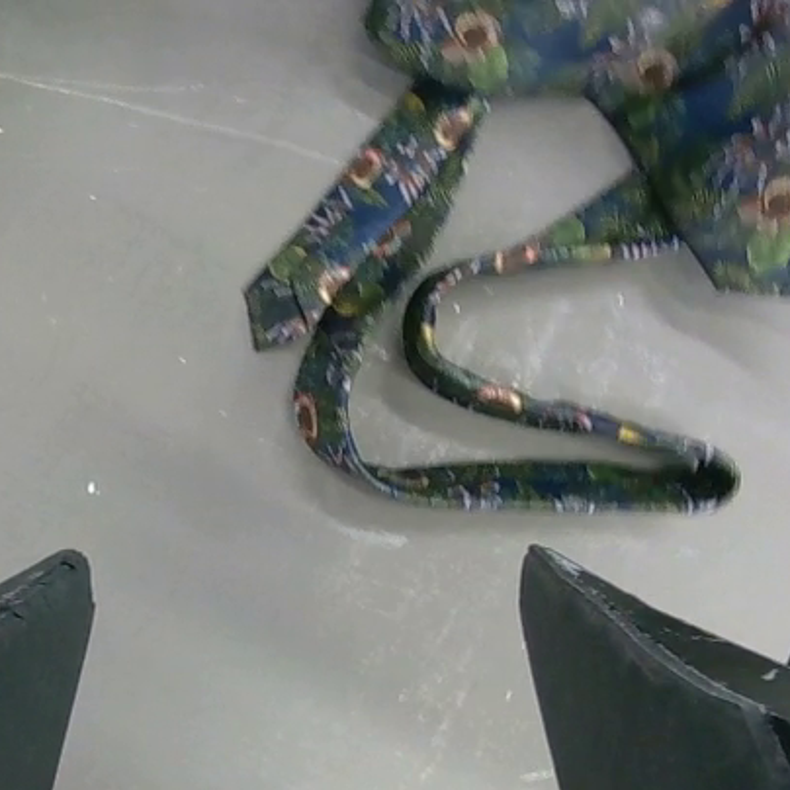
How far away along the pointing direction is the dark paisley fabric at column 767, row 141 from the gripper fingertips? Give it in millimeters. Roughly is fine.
203

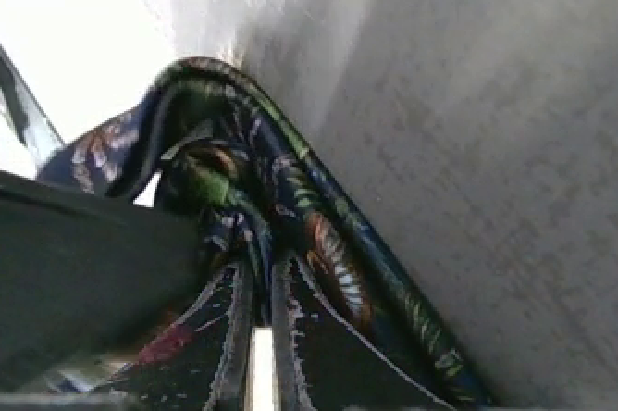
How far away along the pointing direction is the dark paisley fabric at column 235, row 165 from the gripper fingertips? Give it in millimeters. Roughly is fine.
5

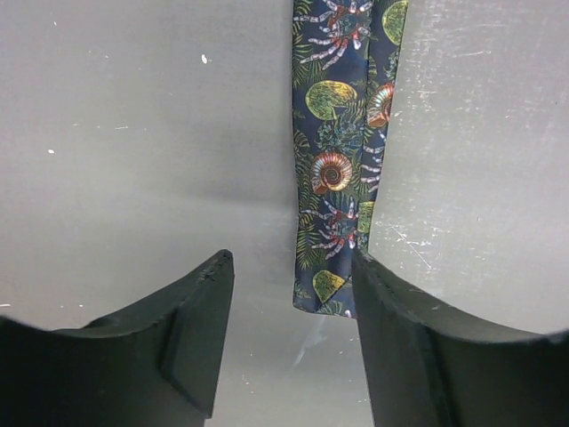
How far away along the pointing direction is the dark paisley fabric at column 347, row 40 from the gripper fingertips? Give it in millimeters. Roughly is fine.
74

